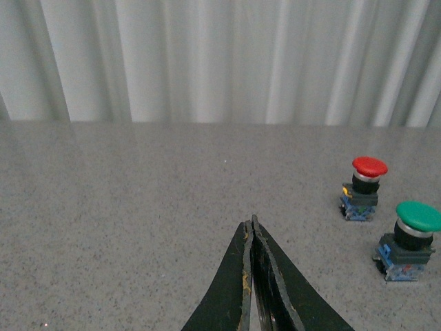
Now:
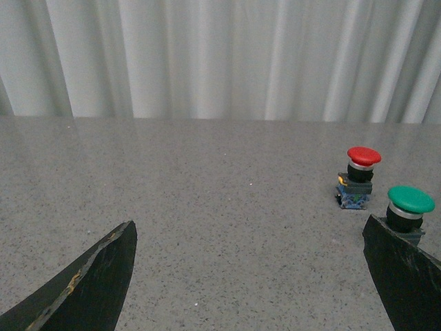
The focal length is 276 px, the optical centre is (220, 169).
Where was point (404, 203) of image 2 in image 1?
[413, 220]
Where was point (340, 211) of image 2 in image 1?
[345, 223]
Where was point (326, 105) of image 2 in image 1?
[329, 108]
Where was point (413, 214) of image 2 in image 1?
[423, 232]
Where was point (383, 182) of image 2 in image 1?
[388, 191]
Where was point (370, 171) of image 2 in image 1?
[376, 182]
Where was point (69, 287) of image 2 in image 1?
on the gripper
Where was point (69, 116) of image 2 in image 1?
[66, 121]
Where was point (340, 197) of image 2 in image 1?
[344, 208]
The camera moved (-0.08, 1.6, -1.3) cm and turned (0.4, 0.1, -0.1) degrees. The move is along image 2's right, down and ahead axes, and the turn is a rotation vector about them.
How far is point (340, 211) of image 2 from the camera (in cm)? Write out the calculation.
Match in image 1: (345, 223)
Lens distortion: small
Without the rotation = (345, 223) rotated by (-0.4, -0.1, 0.1) degrees = (344, 225)
Parallax in y = 225 − 211 = 14 px
Pixels from centre = 225 − 169 = 56 px
Depth = (focal length × move down − pixels from centre × move ahead) / parallax = (276 × 1.6 − 56 × (-1.3)) / 14 = (441.6 − (-72.8)) / 14 = 514.4 / 14 = 36.7 cm
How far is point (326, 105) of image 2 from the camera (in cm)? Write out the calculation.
Match in image 1: (329, 108)
Lens distortion: small
Without the rotation = (329, 108) rotated by (-0.4, -0.1, 0.1) degrees = (328, 110)
Parallax in y = 110 − 105 = 5 px, too small to triangulate
Estimated depth ≈ 65.9 cm
